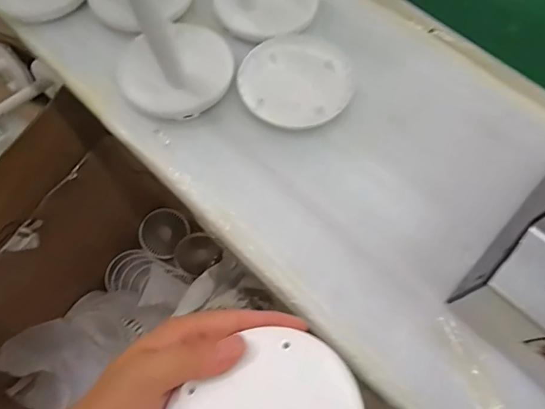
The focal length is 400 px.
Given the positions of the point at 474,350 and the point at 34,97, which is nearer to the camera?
the point at 474,350

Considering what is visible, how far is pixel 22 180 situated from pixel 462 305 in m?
0.710

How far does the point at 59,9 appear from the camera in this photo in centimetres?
45.0

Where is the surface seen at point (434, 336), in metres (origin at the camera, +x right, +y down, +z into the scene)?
(0.125, 0.101, 0.297)

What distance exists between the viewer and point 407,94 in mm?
384

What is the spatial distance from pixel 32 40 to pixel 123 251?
26.21 inches

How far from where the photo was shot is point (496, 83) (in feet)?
1.253

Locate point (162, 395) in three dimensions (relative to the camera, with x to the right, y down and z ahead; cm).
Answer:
(-6.0, 10.4, 22.3)

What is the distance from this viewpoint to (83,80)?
0.424m

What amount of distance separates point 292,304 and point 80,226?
26.11 inches

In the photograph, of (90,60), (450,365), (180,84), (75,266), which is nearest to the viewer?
(450,365)

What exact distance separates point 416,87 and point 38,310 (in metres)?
0.839

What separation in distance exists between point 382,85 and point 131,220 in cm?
79.4

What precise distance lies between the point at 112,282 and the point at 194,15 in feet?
2.571

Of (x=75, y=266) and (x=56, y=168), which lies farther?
(x=75, y=266)

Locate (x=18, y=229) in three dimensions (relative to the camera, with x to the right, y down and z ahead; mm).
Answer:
(-433, 42, 717)

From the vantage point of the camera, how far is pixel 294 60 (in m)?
0.403

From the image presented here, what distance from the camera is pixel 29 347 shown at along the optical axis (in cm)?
81.7

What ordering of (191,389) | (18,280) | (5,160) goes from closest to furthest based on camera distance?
(191,389) → (5,160) → (18,280)

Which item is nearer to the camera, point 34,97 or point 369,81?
point 369,81

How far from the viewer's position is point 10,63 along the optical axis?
0.801m

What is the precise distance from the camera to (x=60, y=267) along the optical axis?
0.845 m

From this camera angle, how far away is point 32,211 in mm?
742
